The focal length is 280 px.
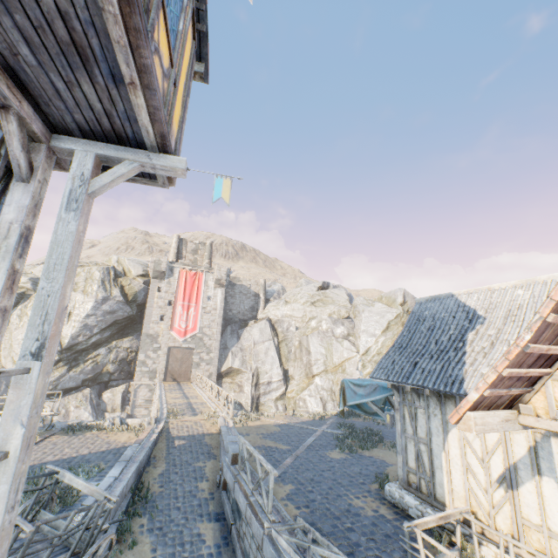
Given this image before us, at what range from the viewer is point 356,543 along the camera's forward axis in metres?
6.34

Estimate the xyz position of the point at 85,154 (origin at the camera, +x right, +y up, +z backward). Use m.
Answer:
(-2.71, 1.74, -3.90)

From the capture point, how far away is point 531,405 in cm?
372

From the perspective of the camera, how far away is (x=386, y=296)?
3584 centimetres

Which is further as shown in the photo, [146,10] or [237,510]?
[237,510]

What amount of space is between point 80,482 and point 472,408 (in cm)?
712

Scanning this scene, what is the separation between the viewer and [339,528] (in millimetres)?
6848

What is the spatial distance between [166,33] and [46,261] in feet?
10.6

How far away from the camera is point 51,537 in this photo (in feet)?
14.0

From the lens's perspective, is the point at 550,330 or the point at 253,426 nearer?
the point at 550,330

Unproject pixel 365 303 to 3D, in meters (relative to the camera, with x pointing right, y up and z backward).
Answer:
(11.18, -3.20, -35.97)

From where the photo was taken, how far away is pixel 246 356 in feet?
119

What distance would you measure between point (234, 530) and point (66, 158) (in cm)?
1048

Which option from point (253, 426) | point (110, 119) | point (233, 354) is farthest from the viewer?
point (233, 354)

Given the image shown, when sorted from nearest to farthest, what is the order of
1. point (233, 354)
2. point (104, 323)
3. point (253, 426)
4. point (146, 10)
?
point (146, 10) < point (253, 426) < point (104, 323) < point (233, 354)

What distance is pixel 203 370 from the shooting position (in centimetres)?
3388

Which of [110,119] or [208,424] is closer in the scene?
[110,119]

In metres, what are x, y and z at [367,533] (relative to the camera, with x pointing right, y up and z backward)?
(2.14, -6.13, -6.73)

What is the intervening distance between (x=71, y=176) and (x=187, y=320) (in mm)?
32240

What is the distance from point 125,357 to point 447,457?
33603mm

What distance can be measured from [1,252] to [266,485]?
9.26 metres

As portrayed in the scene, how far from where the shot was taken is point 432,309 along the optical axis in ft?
32.9

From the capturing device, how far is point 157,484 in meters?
10.5
